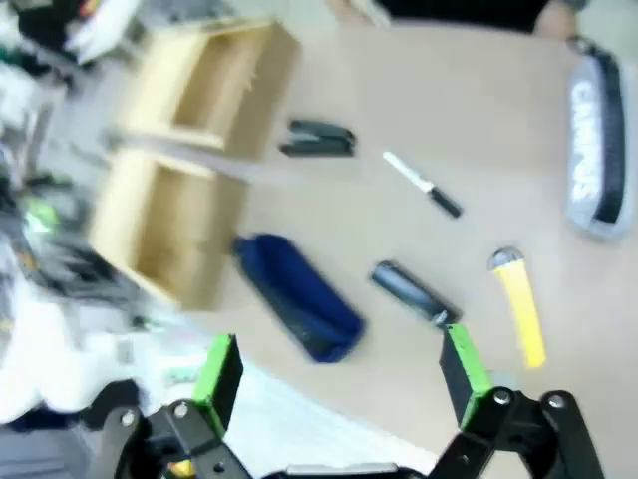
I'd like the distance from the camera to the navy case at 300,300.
0.464 meters
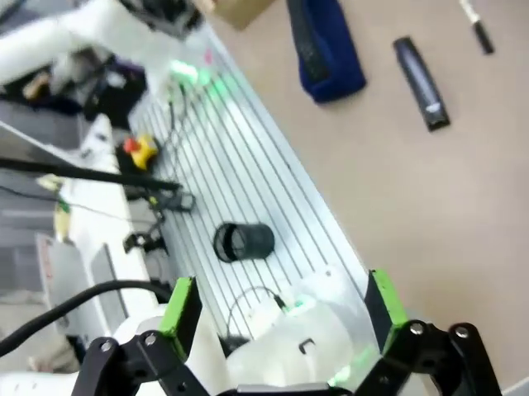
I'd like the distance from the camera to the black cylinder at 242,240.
0.566 meters
